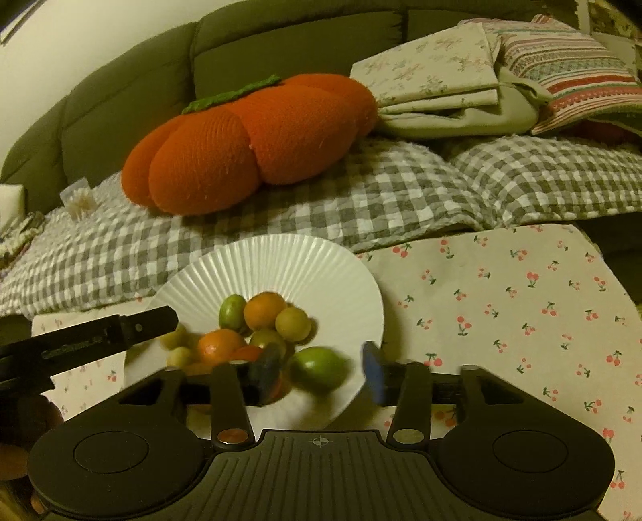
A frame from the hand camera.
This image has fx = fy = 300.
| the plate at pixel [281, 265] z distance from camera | 10.7 in |
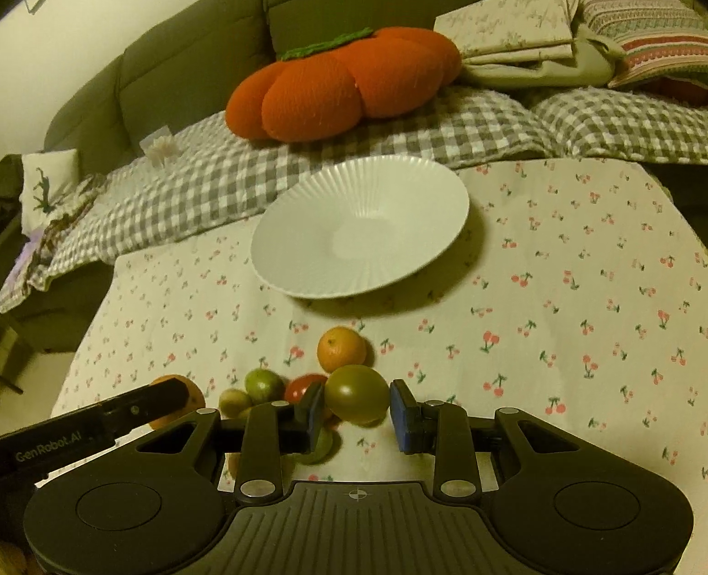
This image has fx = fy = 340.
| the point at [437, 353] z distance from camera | 9.2 in |
